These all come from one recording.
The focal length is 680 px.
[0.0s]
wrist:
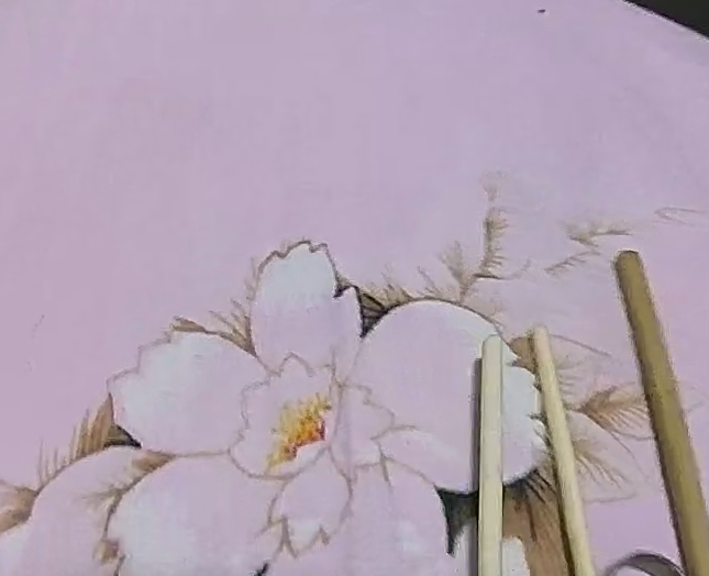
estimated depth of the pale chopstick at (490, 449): 144 mm.
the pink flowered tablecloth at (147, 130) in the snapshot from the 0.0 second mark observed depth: 202 mm.
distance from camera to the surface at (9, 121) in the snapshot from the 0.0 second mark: 200 mm.
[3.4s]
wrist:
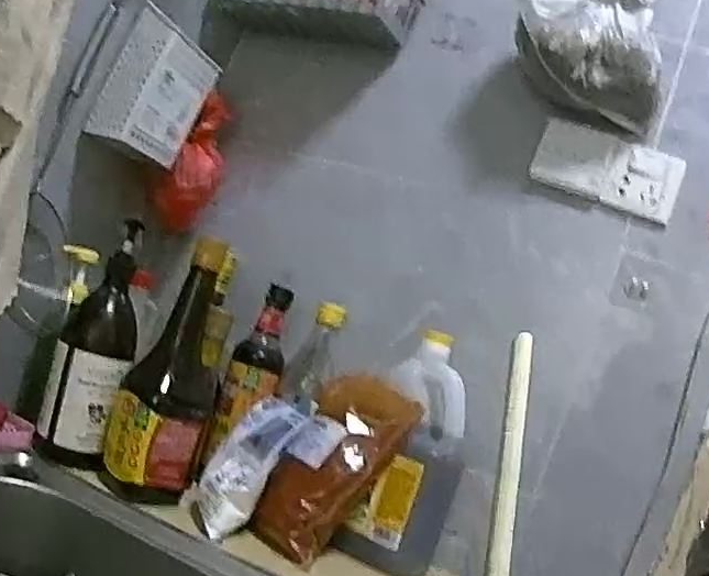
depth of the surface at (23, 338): 709 mm.
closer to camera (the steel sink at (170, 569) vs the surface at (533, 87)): The steel sink at (170, 569).
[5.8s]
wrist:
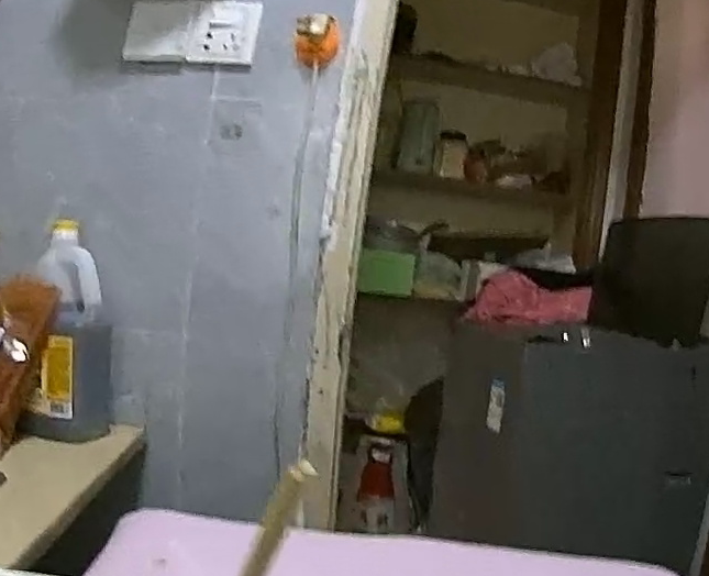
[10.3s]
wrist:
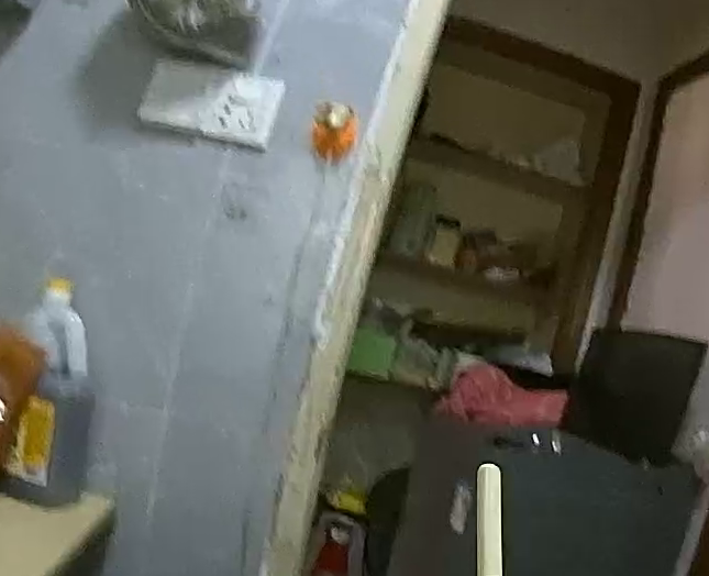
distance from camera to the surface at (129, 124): 821 mm.
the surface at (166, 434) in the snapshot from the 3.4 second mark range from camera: 627 mm.
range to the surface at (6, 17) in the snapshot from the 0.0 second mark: 240 mm.
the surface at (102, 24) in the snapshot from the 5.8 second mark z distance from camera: 817 mm.
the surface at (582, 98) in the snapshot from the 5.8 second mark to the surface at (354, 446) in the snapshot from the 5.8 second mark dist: 1360 mm.
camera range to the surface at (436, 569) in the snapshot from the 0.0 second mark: 126 mm.
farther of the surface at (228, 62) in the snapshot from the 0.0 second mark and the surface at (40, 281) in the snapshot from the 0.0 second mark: The surface at (228, 62) in the snapshot from the 0.0 second mark.
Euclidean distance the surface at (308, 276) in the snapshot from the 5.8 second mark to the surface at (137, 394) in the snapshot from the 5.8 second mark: 264 mm.
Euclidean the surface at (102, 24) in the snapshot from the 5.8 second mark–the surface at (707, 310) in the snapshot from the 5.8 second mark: 1275 mm.
